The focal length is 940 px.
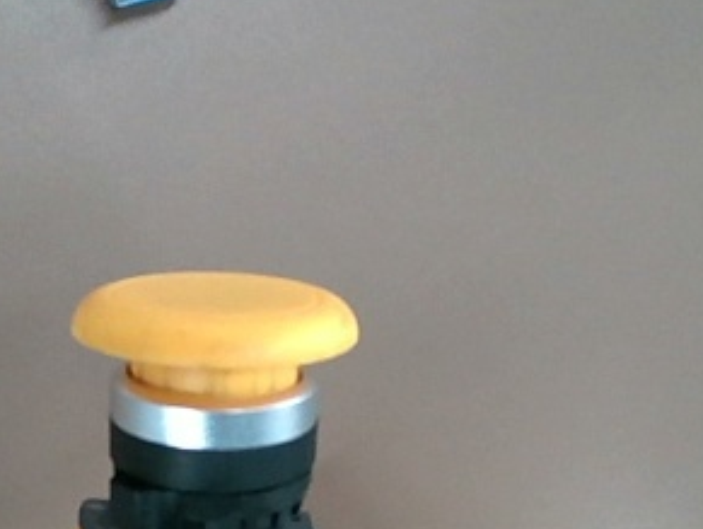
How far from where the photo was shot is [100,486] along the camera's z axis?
46.0 centimetres

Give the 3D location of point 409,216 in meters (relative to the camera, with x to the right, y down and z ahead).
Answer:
(0.028, -0.024, 0.486)

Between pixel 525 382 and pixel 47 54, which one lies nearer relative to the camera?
pixel 47 54

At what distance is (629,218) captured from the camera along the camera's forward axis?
52.8 centimetres

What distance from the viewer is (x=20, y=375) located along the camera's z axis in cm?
43.6

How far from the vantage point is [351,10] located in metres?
0.455

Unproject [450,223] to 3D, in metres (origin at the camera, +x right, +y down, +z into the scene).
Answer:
(0.050, -0.020, 0.494)

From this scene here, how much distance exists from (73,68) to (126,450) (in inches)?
12.88

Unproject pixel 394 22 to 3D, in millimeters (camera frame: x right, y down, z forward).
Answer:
(19, -114, 463)

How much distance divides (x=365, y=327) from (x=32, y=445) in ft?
0.589

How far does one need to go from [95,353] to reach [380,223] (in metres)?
0.157

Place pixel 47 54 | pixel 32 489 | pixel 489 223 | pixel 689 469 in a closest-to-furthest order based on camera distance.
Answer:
pixel 47 54 < pixel 32 489 < pixel 489 223 < pixel 689 469

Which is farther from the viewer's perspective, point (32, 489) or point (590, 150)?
point (590, 150)

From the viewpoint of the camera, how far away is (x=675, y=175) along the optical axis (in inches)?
20.96

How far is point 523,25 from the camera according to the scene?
1.591ft

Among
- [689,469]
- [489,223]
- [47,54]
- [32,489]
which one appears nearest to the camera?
[47,54]

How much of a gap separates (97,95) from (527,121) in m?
0.217

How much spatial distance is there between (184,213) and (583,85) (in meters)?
0.216

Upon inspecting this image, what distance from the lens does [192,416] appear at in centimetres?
12.1

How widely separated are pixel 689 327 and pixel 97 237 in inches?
13.40

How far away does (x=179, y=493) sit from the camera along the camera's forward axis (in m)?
0.123

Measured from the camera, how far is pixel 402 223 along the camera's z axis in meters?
0.485

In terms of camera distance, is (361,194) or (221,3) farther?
(361,194)
